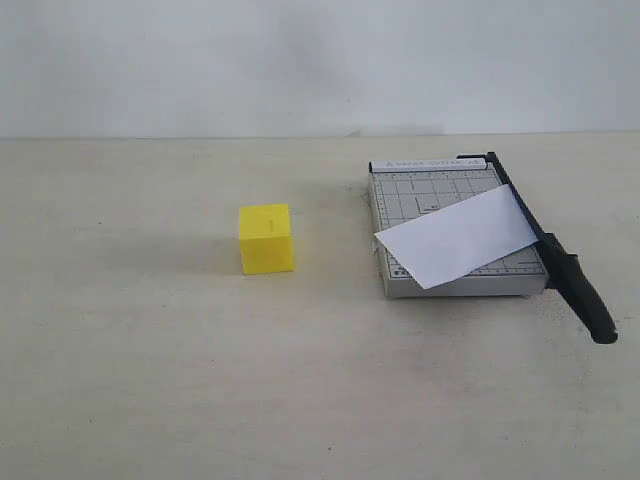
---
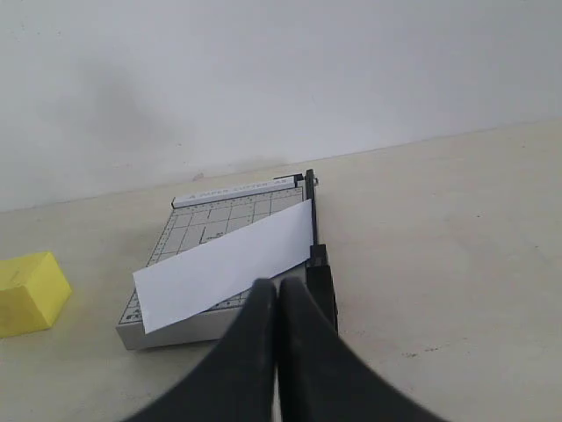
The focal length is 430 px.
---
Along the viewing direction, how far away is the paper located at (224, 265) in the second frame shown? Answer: Close to 42.9 centimetres.
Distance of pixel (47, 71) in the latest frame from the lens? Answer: The depth is 64.6 centimetres.
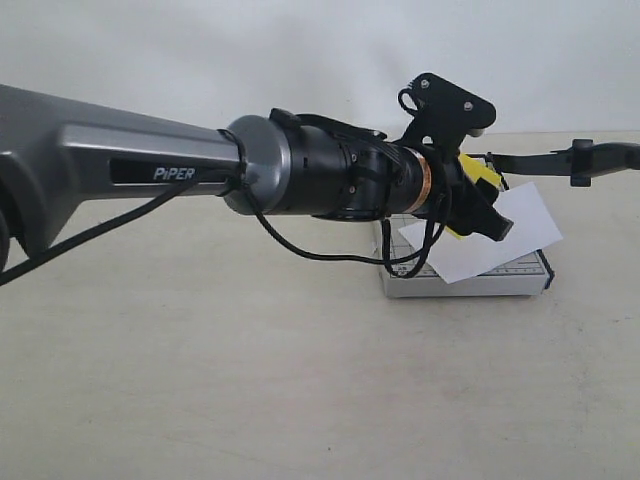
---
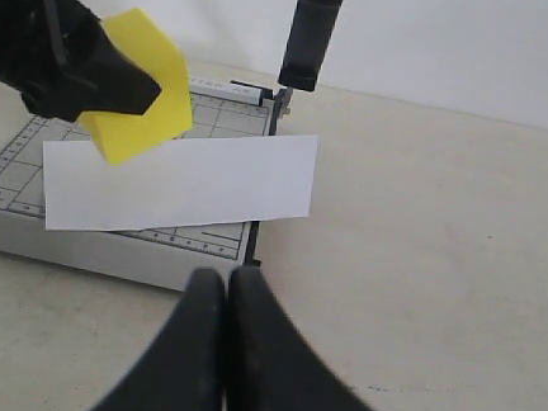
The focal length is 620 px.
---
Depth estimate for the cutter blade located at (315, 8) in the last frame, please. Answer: Roughly 24.1 centimetres from the viewpoint.
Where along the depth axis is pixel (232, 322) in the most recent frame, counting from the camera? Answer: Estimated at 9.8 centimetres.
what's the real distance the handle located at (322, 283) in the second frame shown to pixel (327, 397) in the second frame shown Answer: roughly 29.2 centimetres
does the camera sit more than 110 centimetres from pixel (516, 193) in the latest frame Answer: No.
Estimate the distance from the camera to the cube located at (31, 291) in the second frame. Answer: Roughly 44.6 centimetres from the viewpoint.
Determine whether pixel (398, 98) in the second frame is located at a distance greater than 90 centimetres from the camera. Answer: No.
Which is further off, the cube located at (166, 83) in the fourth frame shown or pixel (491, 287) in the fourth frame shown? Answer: Pixel (491, 287) in the fourth frame shown sits farther back.
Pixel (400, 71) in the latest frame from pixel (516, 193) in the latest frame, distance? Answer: About 18.0 centimetres apart.
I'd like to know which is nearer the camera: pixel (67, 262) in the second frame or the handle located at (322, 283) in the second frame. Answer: The handle located at (322, 283) in the second frame, by the look of it.
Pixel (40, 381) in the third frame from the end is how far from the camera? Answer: 40.1 centimetres from the camera.
